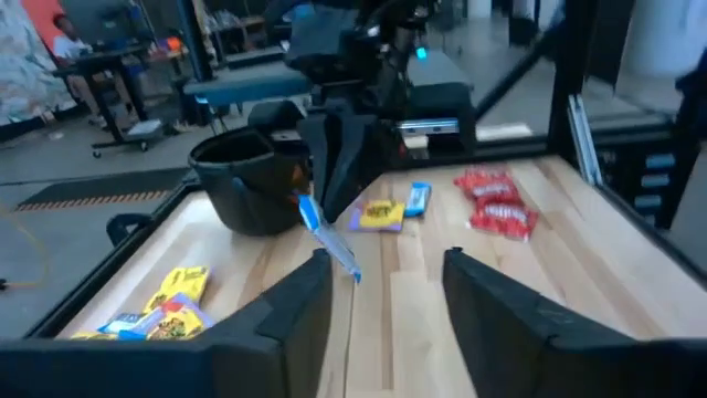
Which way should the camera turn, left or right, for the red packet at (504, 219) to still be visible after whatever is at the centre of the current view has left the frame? right
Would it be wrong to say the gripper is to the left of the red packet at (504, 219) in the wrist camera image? no
